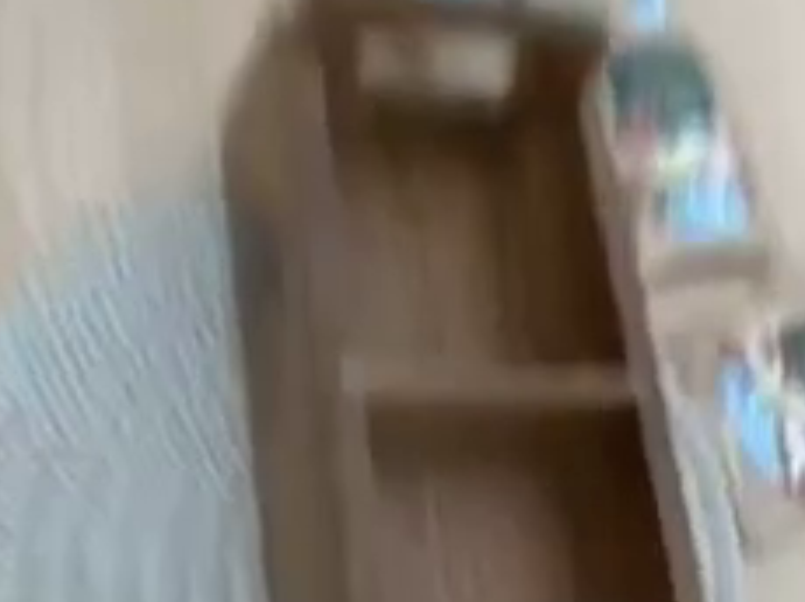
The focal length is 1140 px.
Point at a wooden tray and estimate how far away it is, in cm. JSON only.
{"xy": [470, 495], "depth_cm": 27.3}
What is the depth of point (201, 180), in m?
0.275
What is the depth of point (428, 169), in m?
0.293
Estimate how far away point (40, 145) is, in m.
0.258
